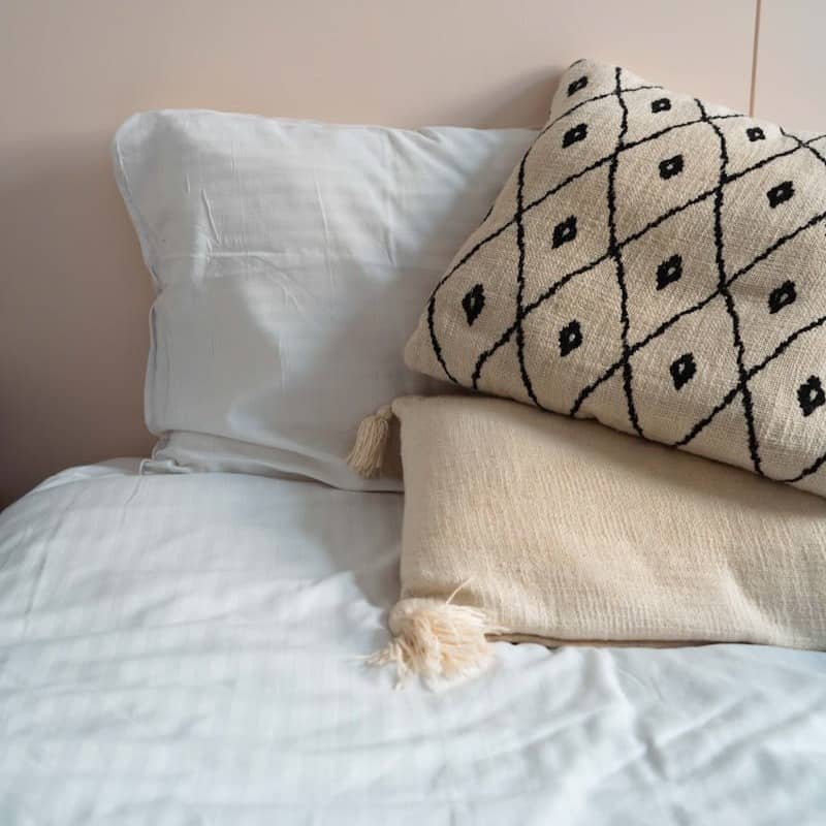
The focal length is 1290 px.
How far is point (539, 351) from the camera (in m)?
1.437
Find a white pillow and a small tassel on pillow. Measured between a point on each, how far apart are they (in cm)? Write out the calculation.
White pillow: at (292, 275), depth ≈ 158.5 cm
Small tassel on pillow: at (436, 639), depth ≈ 129.7 cm
Offset across the image ≈ 43.1 cm
Depth offset = 158.5 - 129.7 = 28.8 cm
Distance = √(offset across the image² + depth offset²) = √(43.1² + 28.8²) = 51.8 cm
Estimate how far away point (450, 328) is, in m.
1.480
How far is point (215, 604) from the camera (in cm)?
137.4
